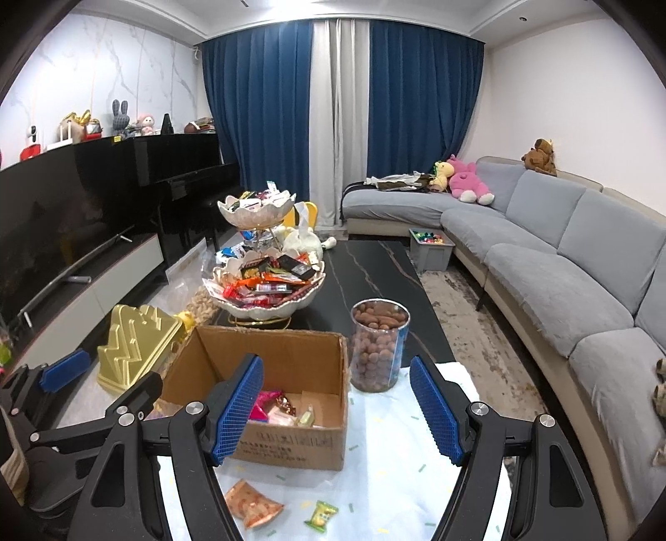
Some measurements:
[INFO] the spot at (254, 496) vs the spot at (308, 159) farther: spot at (308, 159)
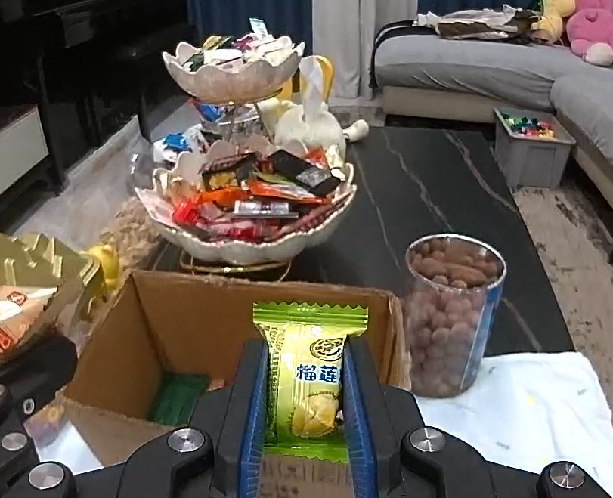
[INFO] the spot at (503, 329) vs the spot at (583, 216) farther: spot at (583, 216)
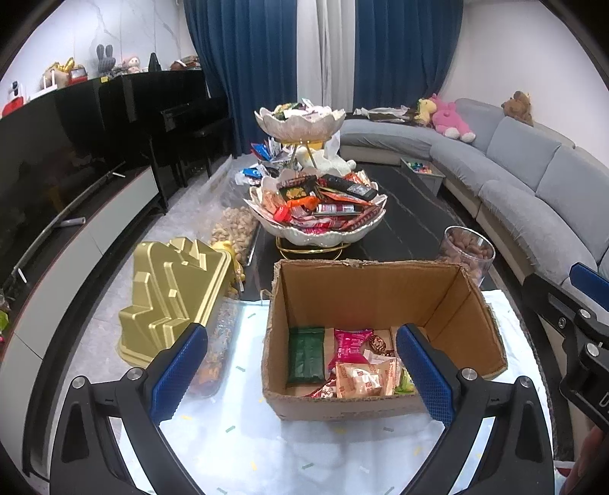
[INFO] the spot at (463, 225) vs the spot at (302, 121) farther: spot at (463, 225)
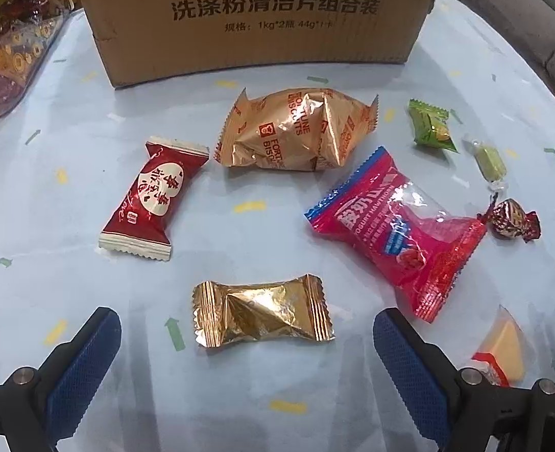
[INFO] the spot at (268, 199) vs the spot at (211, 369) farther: spot at (268, 199)
